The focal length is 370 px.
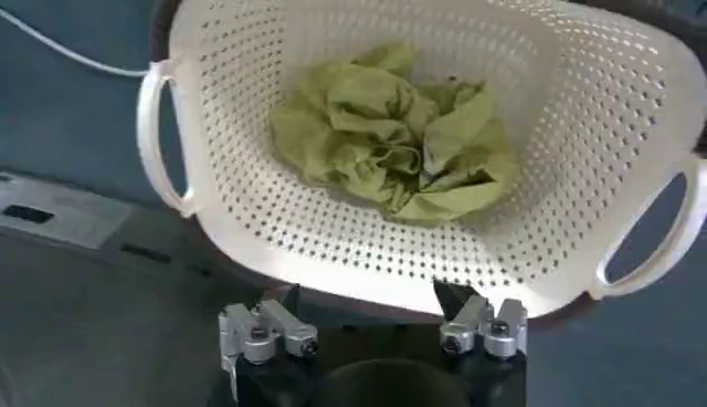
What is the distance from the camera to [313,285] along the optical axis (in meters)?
0.387

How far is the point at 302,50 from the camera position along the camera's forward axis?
484mm

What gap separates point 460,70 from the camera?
0.468 metres

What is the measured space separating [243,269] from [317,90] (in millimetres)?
261

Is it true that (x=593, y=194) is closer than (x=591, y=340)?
Yes

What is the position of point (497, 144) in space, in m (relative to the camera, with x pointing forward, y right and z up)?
(0.470, 0.185, 0.082)

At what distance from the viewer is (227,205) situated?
0.412 meters

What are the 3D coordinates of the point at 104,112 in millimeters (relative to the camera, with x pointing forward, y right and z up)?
(587, -406, 156)

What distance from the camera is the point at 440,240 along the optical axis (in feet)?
1.551

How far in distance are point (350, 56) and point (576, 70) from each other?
0.269 metres

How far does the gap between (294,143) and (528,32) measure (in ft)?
1.064

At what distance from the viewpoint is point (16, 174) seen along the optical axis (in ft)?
2.233

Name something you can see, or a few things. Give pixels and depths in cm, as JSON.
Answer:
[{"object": "crumpled green cloth", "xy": [391, 138], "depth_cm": 44.7}, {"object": "dark floor", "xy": [78, 101], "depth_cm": 58.3}, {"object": "white basket", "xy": [221, 209], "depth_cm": 40.2}]

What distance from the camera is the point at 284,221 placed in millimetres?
457

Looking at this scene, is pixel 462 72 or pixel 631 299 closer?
pixel 462 72

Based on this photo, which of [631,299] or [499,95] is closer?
[499,95]

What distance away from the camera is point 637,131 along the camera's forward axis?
31.5 centimetres

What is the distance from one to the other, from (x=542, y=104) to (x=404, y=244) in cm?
25.4
